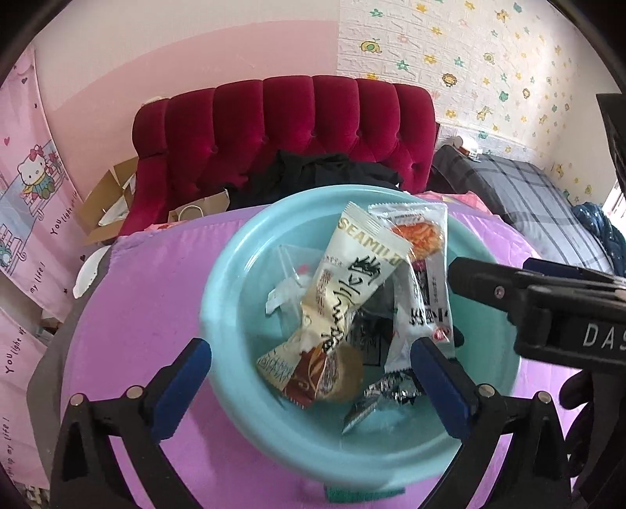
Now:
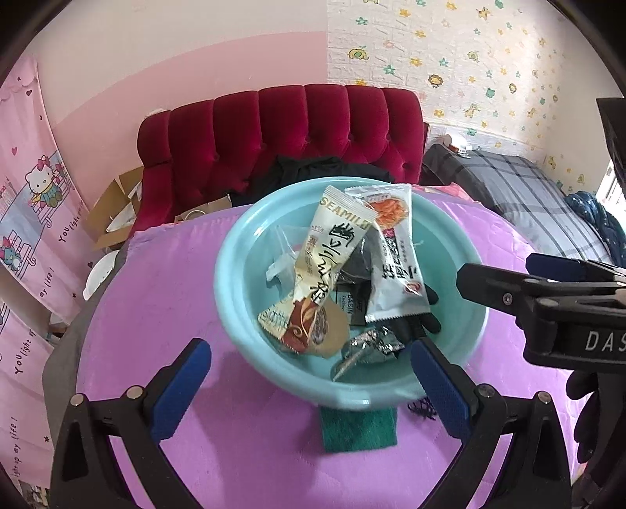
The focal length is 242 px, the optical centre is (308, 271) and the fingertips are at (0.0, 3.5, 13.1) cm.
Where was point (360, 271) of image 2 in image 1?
[381, 308]
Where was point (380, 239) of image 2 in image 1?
[411, 275]
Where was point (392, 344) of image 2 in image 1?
[409, 391]
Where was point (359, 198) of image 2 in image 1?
[385, 219]
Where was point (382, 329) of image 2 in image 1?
[400, 376]
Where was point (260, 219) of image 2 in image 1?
[260, 235]
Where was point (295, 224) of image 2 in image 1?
[302, 245]
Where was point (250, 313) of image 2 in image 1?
[245, 352]
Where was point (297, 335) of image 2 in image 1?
[303, 388]
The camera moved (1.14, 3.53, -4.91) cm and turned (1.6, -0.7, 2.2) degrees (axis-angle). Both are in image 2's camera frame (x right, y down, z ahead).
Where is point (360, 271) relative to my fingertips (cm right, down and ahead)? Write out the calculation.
In image 1: (381, 308)
Lens distortion: small
With the camera's turn undone = (381, 308) rotated by (-1.6, 0.7, -2.2) degrees = (386, 312)
Parallax in y = 312 - 271 = 41 px
Pixels from centre = 312 - 271 = 41 px
Depth = (focal length * move down - pixels from centre * move ahead) / parallax = (242 * 3.53 - 41 * (-4.91)) / 41 = (854.26 - (-201.31)) / 41 = 1055.57 / 41 = 25.7 cm
Right of the camera: about 5.7 cm
Down from the camera: about 0.1 cm
Offset = (right, down, depth) - fingertips = (5.7, 0.1, 25.7) - (0.0, 3.5, 13.1) = (5.7, -3.4, 12.6) cm
Between the fingers? no
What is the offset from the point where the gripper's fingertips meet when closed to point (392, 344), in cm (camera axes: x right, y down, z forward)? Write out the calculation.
In image 1: (409, 391)
Lens distortion: too large to triangulate
Depth: about 22.4 cm
Right of the camera: about 8.5 cm
Down from the camera: about 7.4 cm
Offset = (right, down, depth) - fingertips = (8.5, 7.4, 22.4) - (0.0, 3.5, 13.1) = (8.5, 3.9, 9.3) cm
Between the fingers? no
